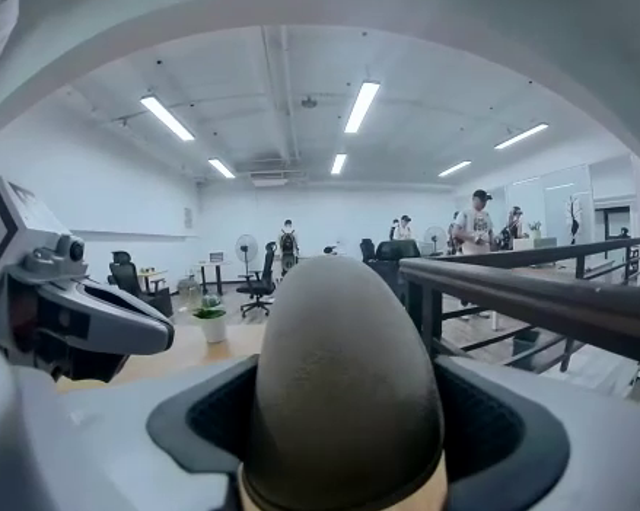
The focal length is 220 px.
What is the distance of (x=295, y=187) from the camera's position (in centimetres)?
599.0

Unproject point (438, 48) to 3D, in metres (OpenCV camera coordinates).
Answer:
(1.439, -2.708, 1.926)

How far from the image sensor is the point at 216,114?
335.3 cm

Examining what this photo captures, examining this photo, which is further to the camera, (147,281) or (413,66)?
(147,281)

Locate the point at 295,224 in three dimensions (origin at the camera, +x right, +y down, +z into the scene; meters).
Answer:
(-0.689, -0.838, 6.039)

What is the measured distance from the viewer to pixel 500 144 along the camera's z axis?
321.8 centimetres

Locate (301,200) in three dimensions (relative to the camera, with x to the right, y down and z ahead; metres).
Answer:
(-0.541, -1.525, 5.997)

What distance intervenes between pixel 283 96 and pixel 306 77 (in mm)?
550

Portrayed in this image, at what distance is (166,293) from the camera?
3.338m

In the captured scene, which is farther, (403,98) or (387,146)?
(387,146)

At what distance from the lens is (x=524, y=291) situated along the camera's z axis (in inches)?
10.69

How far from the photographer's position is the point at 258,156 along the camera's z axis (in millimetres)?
5357

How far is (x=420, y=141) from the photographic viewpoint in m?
4.644

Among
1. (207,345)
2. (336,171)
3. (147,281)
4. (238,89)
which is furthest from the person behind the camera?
(336,171)

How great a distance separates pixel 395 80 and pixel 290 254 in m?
4.015

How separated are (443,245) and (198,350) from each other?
645.0cm

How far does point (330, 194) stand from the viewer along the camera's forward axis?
593.7 centimetres

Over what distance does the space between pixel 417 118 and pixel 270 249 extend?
3.795 meters

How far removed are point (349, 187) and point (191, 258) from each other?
478.3 centimetres

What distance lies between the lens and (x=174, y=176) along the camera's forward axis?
475.1 cm

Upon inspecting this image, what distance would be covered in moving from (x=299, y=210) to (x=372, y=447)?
6118mm

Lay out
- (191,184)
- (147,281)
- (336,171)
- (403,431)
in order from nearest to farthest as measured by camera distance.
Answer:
(403,431)
(147,281)
(336,171)
(191,184)

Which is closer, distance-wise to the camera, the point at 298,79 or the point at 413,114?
the point at 298,79
